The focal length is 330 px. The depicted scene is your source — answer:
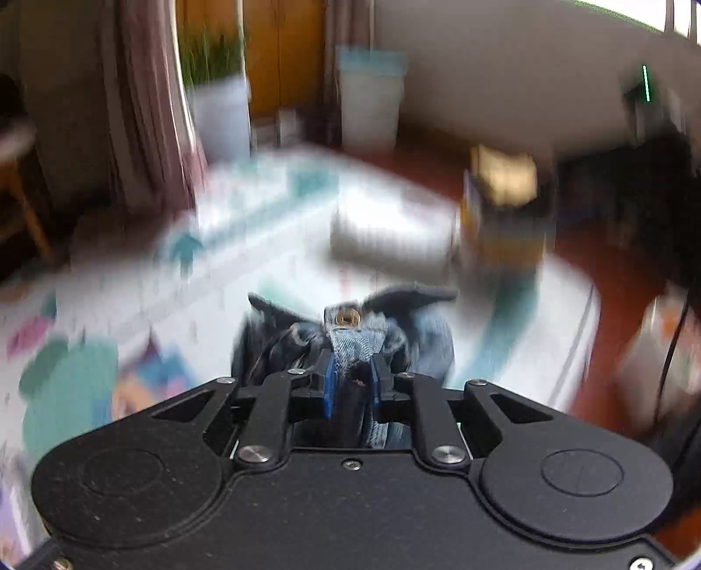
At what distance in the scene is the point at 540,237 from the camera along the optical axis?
671 millimetres

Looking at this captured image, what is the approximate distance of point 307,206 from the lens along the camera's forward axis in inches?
40.93

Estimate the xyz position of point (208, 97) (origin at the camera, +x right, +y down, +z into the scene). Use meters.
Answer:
(-0.572, -0.754, 1.067)

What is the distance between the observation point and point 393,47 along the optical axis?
4.654ft

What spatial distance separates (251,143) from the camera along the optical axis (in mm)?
1456

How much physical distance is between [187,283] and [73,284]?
1.482 ft

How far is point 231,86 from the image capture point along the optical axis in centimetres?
111.4

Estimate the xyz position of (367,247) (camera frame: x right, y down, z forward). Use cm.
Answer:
(4.0, -9.0, 78.0)

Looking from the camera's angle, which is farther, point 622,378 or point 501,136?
point 501,136

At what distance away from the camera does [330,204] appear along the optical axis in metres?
1.055

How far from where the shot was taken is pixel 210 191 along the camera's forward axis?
3.788 feet

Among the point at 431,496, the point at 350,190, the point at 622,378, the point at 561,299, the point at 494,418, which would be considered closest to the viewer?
the point at 431,496

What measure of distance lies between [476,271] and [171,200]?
0.817 m

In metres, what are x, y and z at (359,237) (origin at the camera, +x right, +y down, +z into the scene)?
(0.020, -0.114, 0.776)

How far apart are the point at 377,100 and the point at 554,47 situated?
2.870 feet

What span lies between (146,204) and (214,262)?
38.2cm

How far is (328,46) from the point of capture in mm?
1469

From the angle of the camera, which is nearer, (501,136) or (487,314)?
(487,314)

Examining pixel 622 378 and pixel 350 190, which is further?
pixel 350 190

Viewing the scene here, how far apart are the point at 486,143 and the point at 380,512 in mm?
1689

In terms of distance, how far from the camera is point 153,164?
726mm

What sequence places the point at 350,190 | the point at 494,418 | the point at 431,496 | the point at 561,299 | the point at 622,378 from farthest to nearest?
1. the point at 350,190
2. the point at 561,299
3. the point at 622,378
4. the point at 494,418
5. the point at 431,496

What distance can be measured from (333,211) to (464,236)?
438 millimetres
